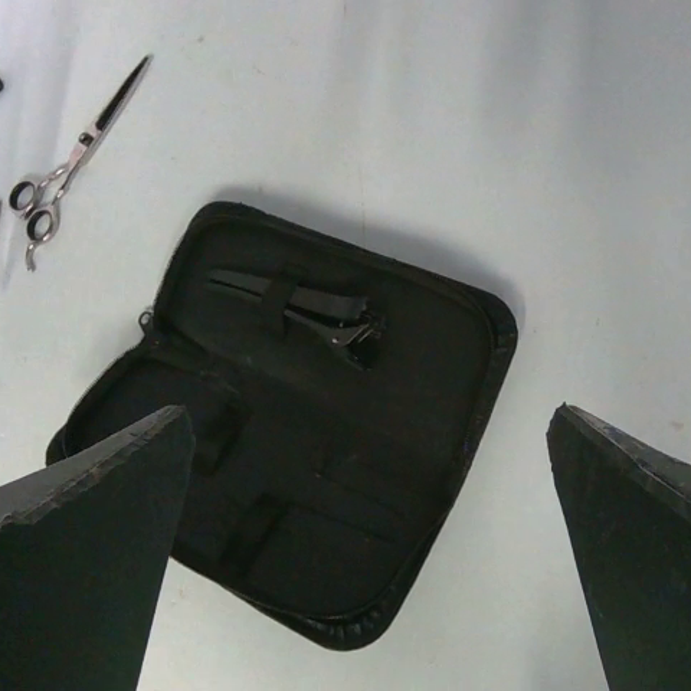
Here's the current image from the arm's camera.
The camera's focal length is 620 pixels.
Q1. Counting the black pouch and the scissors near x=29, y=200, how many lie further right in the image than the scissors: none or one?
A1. one

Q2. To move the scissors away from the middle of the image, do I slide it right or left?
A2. left

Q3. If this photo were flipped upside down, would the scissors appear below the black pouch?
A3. yes

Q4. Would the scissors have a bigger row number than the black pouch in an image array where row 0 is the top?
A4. no

